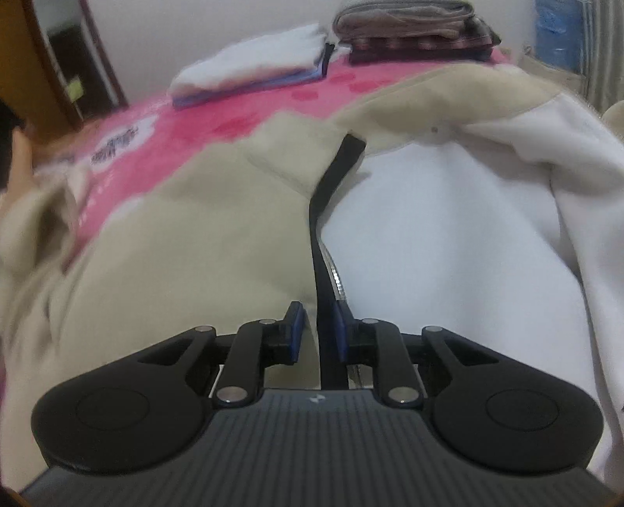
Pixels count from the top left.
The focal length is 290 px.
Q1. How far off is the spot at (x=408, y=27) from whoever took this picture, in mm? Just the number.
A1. 342

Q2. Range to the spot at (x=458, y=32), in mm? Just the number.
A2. 323

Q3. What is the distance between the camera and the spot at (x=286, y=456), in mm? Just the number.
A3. 43

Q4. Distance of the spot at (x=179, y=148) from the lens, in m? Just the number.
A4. 0.339

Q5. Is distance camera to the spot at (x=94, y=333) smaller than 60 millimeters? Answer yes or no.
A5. No

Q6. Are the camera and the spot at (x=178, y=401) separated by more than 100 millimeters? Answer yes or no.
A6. No

